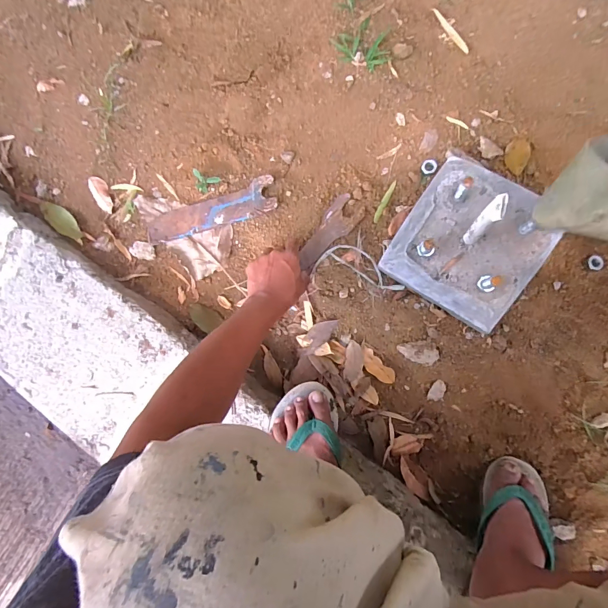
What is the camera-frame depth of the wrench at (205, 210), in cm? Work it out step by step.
Edges: (148, 230), (274, 181)
Real size across the view ≈ 24.3 cm
Size in the image = √((274 - 148)² + (230 - 181)²) = 135 px
Focal length ≈ 370 px
Distance from the camera = focal length × real size / size in the image = 370 × 24.3 / 135 = 66.6 cm
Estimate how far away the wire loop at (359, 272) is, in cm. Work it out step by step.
Edges: (316, 262), (405, 286)
Real size across the view ≈ 15.8 cm
Size in the image = √((405 - 316)² + (286 - 262)²) = 92 px
Distance from the camera = focal length × real size / size in the image = 370 × 15.8 / 92 = 63.5 cm
